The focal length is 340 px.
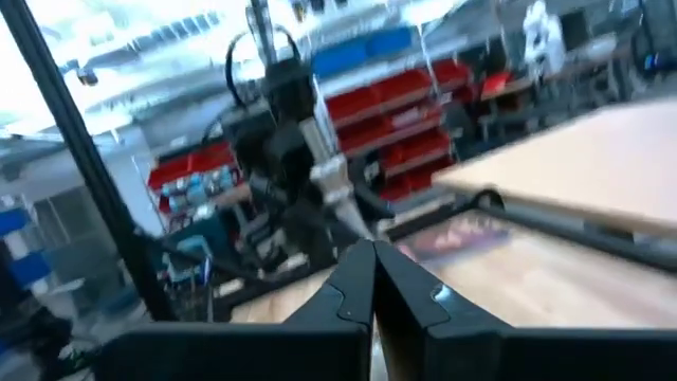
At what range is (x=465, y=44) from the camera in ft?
14.809

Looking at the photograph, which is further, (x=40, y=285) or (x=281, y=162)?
(x=40, y=285)

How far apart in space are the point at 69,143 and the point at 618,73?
12.887 feet

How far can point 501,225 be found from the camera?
64.4 cm

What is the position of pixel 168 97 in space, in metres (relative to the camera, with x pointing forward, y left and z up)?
(4.362, 2.198, 1.203)

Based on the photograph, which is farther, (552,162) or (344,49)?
(344,49)

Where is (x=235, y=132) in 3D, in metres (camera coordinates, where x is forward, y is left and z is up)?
(0.405, 0.124, 0.070)

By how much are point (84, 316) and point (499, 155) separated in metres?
3.543

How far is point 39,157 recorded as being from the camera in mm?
3768

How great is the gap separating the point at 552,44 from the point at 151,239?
3.310 m

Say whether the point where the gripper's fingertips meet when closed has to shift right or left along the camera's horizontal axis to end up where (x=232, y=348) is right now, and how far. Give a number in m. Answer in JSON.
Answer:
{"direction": "left", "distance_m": 0.021}

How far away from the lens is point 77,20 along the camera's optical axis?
383.2 centimetres

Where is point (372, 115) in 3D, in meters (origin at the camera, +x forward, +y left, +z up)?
(3.487, -0.334, 0.772)

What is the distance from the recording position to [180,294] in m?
0.666

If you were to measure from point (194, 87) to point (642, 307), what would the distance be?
486.1cm

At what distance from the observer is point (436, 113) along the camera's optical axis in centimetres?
351.1

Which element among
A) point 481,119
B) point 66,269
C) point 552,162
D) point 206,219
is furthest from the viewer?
point 481,119

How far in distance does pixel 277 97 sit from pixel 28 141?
4.844m

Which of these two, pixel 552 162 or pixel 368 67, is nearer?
pixel 552 162

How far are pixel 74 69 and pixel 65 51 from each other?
23.3 cm

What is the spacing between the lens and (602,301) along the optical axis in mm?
372

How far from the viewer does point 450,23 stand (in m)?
4.473

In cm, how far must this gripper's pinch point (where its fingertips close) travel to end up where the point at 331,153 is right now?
25.1

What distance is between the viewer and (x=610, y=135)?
0.908 metres

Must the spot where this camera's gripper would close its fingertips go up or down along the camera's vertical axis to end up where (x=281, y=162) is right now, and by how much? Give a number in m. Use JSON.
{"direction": "up", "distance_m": 0.049}

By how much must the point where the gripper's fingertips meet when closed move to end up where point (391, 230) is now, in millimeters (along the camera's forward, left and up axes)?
(702, -112, -73)

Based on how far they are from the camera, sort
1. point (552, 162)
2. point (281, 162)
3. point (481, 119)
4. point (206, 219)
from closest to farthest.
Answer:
point (281, 162), point (552, 162), point (206, 219), point (481, 119)
